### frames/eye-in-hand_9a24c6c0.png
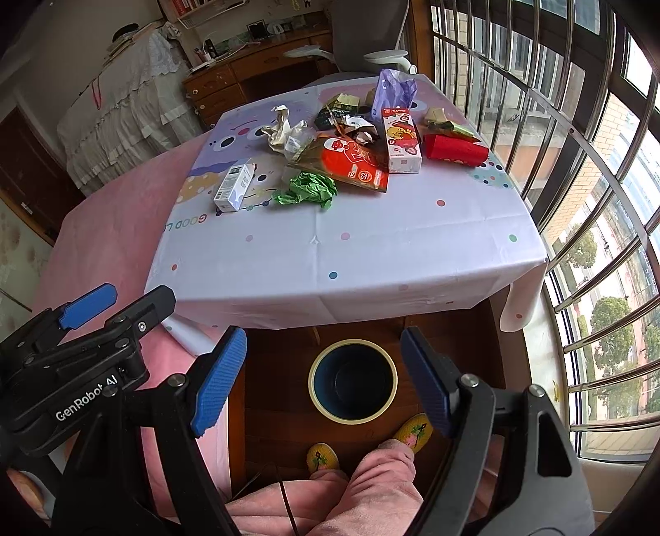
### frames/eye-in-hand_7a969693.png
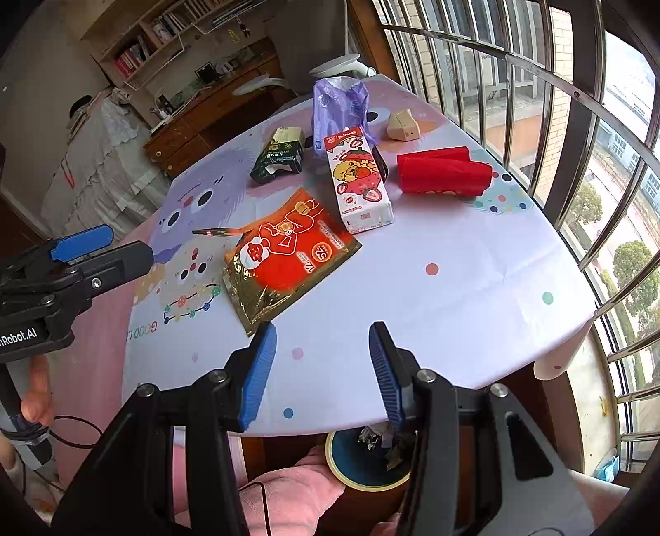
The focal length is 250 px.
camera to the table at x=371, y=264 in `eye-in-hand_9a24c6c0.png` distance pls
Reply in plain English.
That's 12.9 inches.

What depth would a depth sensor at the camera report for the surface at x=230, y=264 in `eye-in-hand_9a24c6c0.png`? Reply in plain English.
Its depth is about 15.0 inches.

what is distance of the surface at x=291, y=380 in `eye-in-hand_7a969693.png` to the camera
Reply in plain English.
About 8.7 inches.

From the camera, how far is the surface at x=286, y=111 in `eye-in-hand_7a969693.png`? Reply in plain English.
I'd say 23.1 inches.

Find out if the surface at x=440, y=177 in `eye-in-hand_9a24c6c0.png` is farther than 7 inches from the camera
Yes

